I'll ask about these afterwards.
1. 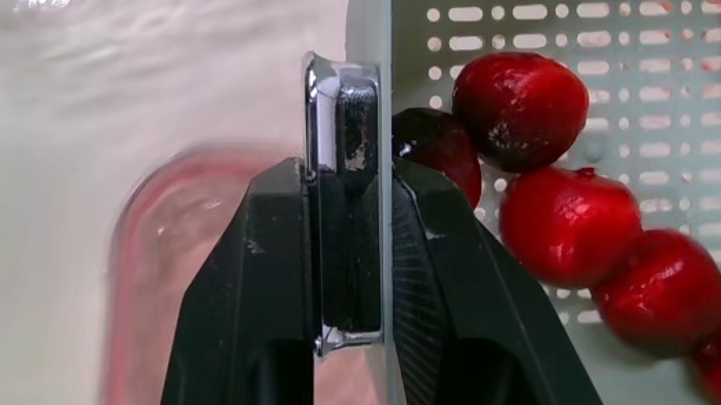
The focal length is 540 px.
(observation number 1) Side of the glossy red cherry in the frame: right.
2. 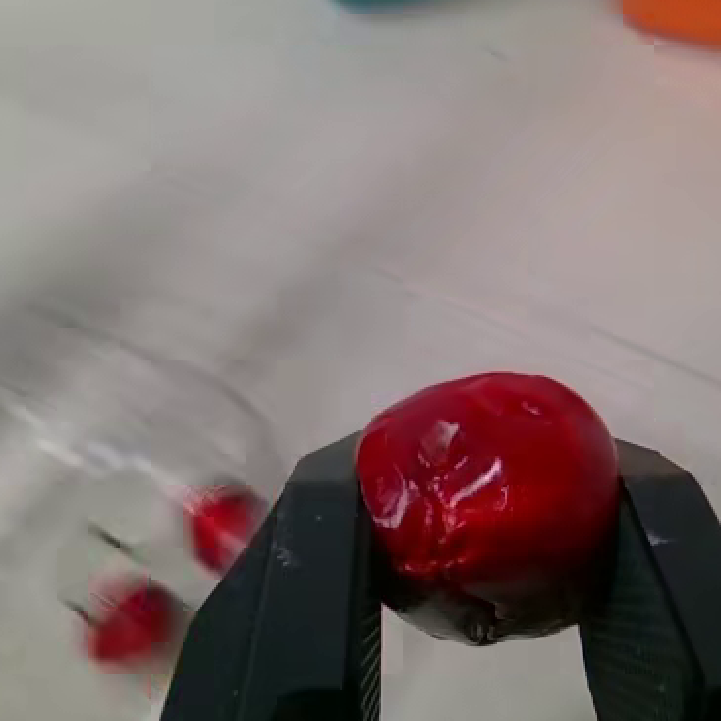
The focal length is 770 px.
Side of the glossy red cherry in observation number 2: left.
